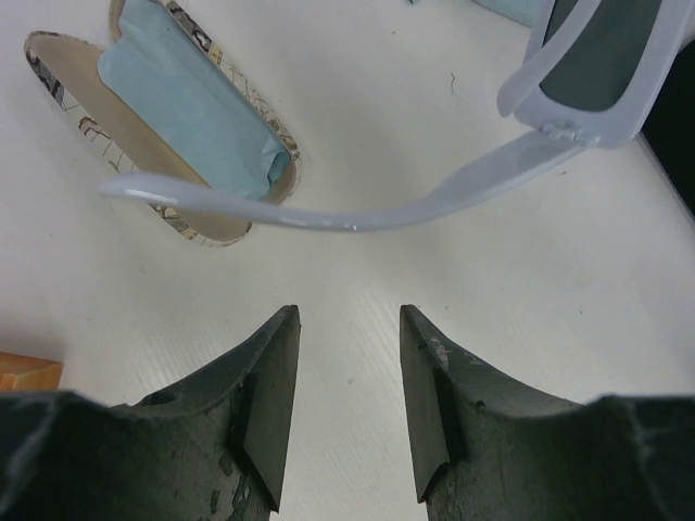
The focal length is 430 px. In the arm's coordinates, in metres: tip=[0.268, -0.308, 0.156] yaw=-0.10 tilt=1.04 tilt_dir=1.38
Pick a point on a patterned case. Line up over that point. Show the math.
Patterned case: at (90, 129)
Where the gripper would land: (315, 319)
Error right in the image ≈ -0.127 m
Error up in the image ≈ 0.100 m
Image right, in the arm's axes = (cos(yaw), sin(yaw)) = (cos(-0.10), sin(-0.10)) = (0.995, -0.100)
Image up, in the arm's axes = (-sin(yaw), cos(yaw)) = (0.100, 0.995)
Move = error right × image right + error up × image up = -0.127 × (0.995, -0.100) + 0.100 × (0.100, 0.995) = (-0.116, 0.112) m
New position = tip + move = (0.268, -0.308) + (-0.116, 0.112) = (0.152, -0.196) m
Length of the move = √((-0.116)² + 0.112²) = 0.161 m
Lined up to begin with (within 0.02 m)? 0.161 ≥ 0.02, so no
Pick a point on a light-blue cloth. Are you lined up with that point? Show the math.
Light-blue cloth: at (158, 71)
Where the gripper would land: (315, 319)
Error right in the image ≈ -0.105 m
Error up in the image ≈ 0.158 m
Image right, in the arm's axes = (cos(yaw), sin(yaw)) = (cos(-0.10), sin(-0.10)) = (0.995, -0.100)
Image up, in the arm's axes = (-sin(yaw), cos(yaw)) = (0.100, 0.995)
Move = error right × image right + error up × image up = -0.105 × (0.995, -0.100) + 0.158 × (0.100, 0.995) = (-0.089, 0.168) m
New position = tip + move = (0.268, -0.308) + (-0.089, 0.168) = (0.179, -0.140) m
Length of the move = √((-0.089)² + 0.168²) = 0.190 m
Lined up (within 0.02 m)? 0.190 ≥ 0.02, so no
